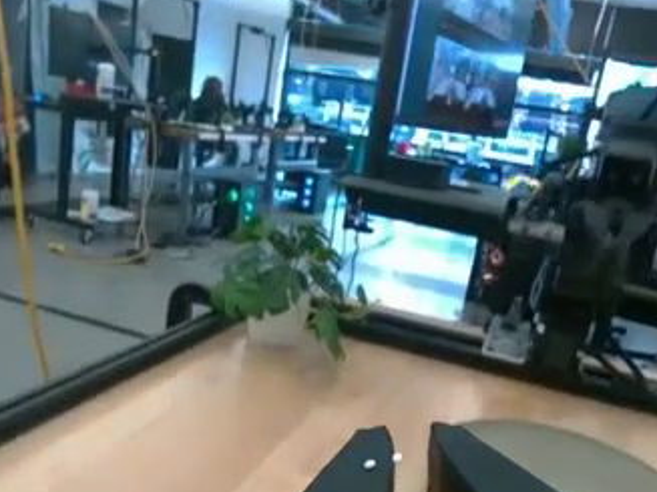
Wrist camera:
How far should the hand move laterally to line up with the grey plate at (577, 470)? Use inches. right: 6.8
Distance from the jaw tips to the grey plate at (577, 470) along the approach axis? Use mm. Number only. 347
